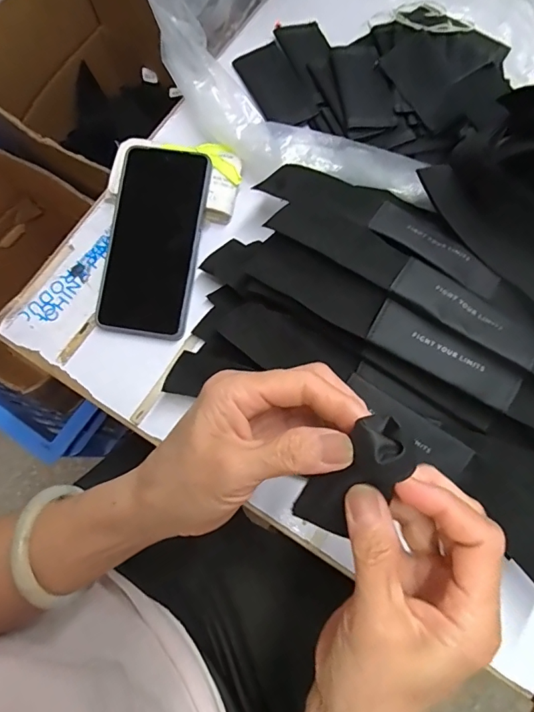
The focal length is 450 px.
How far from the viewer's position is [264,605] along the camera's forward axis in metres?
0.410

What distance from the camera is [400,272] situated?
1.034ft

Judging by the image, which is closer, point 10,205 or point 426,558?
point 426,558

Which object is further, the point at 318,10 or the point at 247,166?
the point at 318,10

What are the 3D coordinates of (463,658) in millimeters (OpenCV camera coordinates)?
(81, 124, 187)

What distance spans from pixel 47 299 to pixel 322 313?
0.253 m

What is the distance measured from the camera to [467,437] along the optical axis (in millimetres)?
329

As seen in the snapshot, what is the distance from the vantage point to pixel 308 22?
0.484 meters

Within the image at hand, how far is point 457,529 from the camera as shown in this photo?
0.642ft

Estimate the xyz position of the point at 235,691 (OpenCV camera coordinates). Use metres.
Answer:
(-0.026, 0.281, 0.383)

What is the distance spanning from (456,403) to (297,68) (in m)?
0.362

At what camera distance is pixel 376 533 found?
207mm

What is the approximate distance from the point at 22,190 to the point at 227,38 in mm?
635

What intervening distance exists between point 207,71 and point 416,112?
0.200m

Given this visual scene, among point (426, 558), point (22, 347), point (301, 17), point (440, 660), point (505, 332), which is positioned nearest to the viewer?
point (440, 660)

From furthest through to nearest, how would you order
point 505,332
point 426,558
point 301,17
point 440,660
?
point 301,17 > point 505,332 > point 426,558 > point 440,660

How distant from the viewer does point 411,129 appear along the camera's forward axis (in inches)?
16.80

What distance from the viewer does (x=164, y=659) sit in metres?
0.338

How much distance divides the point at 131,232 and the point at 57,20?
2.660ft

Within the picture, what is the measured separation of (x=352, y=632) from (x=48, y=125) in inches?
47.33

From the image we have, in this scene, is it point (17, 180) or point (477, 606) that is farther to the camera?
point (17, 180)

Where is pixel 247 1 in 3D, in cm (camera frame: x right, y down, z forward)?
(-2.1, -38.4, 49.0)

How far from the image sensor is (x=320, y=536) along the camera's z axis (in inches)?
13.94
